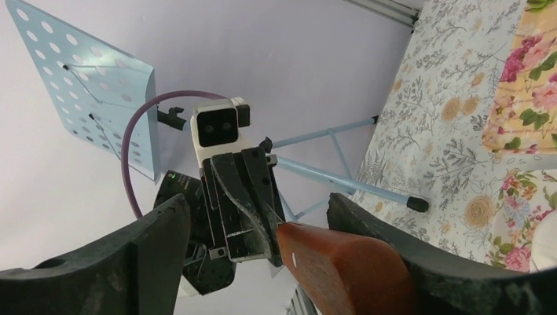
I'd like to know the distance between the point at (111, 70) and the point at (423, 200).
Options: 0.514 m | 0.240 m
0.514 m
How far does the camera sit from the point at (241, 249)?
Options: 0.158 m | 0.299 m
0.299 m
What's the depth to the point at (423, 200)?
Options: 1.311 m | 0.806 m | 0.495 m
0.495 m
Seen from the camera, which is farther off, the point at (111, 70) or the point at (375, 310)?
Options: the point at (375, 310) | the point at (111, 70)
the point at (111, 70)
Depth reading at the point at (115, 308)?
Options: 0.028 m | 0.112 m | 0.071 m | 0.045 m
0.071 m
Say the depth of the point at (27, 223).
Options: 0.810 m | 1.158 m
0.810 m
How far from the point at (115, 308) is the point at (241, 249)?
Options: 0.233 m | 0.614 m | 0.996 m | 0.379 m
0.233 m
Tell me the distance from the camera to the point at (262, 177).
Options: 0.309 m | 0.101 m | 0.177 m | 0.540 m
0.309 m
